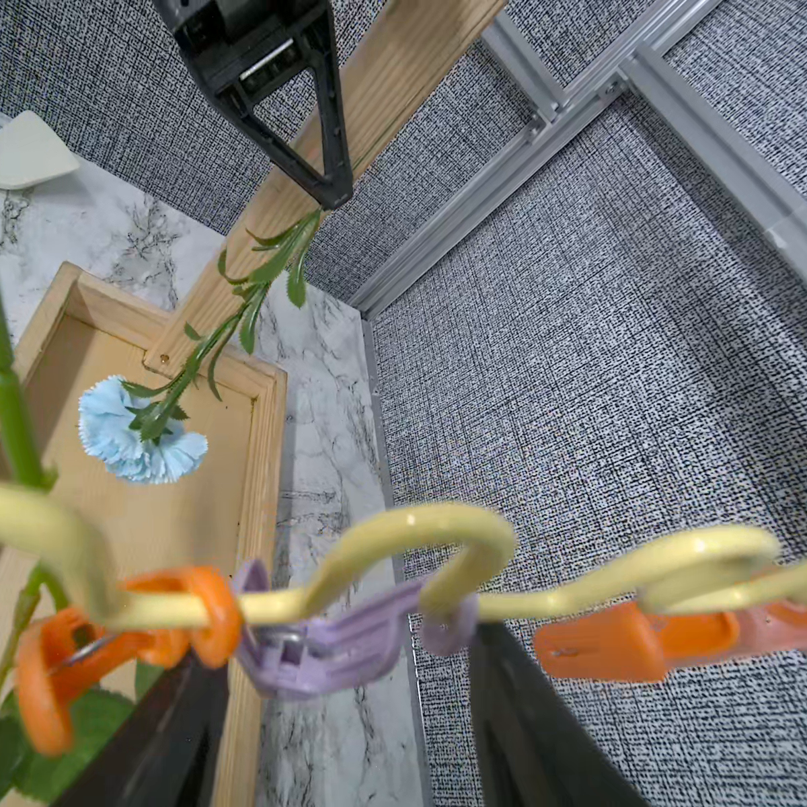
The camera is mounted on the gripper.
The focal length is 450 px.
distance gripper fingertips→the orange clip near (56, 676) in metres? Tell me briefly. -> About 0.055 meters straight-line.
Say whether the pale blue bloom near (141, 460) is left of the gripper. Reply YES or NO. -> YES
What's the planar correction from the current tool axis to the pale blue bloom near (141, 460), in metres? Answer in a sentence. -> Shift 0.115 meters to the left and 0.055 meters down.
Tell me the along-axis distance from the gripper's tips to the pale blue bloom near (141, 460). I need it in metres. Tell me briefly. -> 0.143 meters in the pointing direction.
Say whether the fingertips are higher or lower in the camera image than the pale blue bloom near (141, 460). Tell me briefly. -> The fingertips are lower in the camera image.
